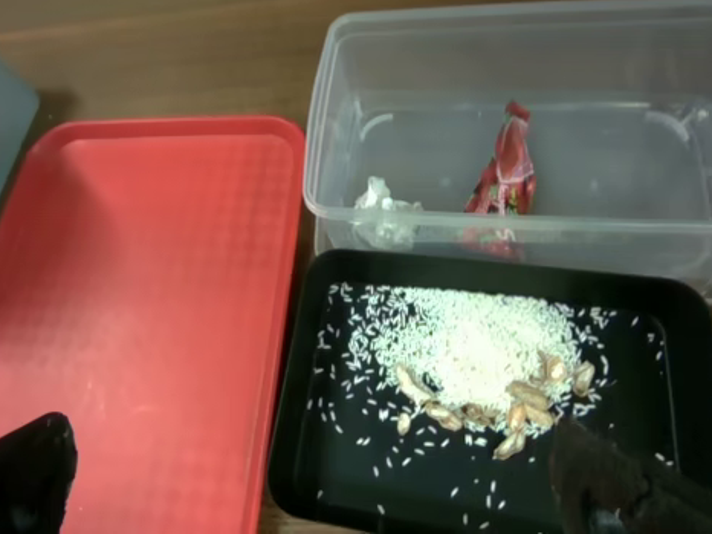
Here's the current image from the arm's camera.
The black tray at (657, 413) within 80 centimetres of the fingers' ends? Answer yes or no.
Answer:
yes
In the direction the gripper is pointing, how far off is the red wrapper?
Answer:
around 31.6 centimetres
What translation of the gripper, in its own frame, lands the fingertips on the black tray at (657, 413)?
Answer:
right 23.1 centimetres, then down 16.0 centimetres, then forward 18.5 centimetres
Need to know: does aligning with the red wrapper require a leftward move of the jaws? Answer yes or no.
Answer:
no
